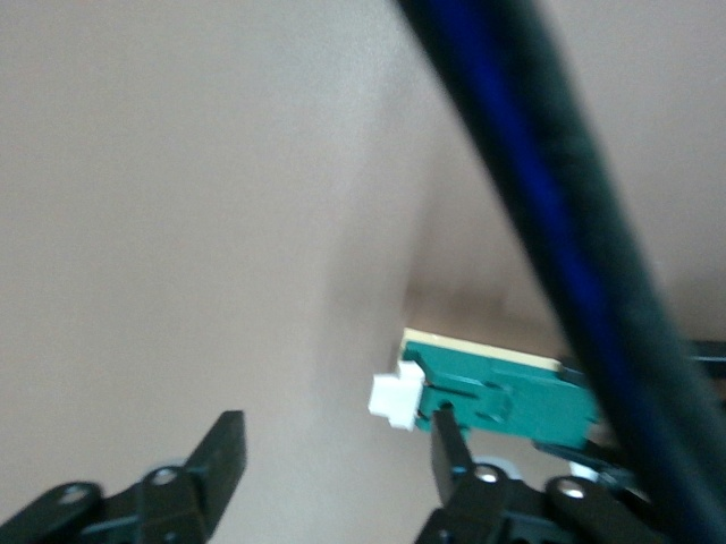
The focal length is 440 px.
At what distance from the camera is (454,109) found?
24.2cm

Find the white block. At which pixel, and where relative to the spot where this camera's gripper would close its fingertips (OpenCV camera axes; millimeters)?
(395,400), offset (28, 14, 92)

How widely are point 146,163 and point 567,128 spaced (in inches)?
9.75

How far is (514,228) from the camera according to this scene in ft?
0.849

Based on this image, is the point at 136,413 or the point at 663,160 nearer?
the point at 663,160

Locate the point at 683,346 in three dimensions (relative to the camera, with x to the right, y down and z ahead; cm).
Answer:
(17.4, 4.0, 23.7)

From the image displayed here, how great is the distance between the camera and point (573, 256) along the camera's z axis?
24.7 cm

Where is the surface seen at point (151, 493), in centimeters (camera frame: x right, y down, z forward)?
(-5.2, 5.4, 10.6)

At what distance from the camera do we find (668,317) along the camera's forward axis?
0.828 ft

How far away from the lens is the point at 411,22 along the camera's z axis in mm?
231

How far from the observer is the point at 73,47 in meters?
0.257

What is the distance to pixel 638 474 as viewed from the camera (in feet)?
0.604

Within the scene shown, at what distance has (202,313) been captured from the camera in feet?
0.996

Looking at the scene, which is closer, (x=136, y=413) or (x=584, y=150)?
(x=584, y=150)

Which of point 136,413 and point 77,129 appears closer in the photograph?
point 77,129

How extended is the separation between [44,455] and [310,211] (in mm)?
315

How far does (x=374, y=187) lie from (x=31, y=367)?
0.301 meters

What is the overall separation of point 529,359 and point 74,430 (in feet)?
1.160
